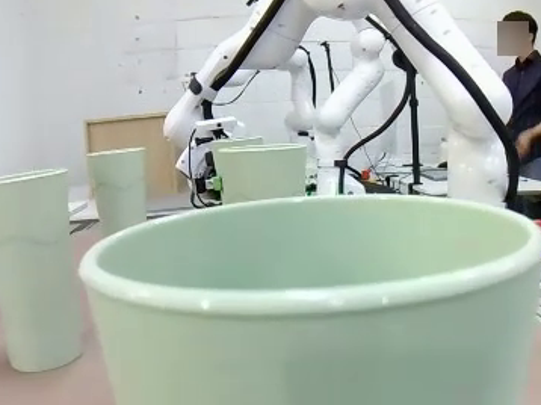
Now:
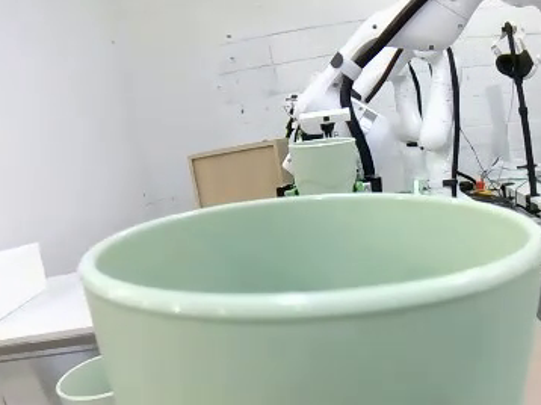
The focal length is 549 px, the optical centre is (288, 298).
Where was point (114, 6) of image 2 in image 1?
out of view
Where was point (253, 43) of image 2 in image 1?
[159, 26]
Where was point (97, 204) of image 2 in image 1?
out of view
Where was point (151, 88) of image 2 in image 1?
[55, 61]
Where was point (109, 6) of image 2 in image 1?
out of view
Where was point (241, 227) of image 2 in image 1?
moved
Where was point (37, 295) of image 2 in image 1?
out of view
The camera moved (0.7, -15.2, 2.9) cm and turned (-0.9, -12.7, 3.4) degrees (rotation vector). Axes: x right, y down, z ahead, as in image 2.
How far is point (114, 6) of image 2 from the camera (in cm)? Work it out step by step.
Same point in image 1: out of view, so can't triangulate
Depth ≈ 322.0 cm
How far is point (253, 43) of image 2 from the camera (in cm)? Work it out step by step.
Same point in image 1: (159, 26)
Lens distortion: too large to triangulate
Depth ≈ 334.6 cm
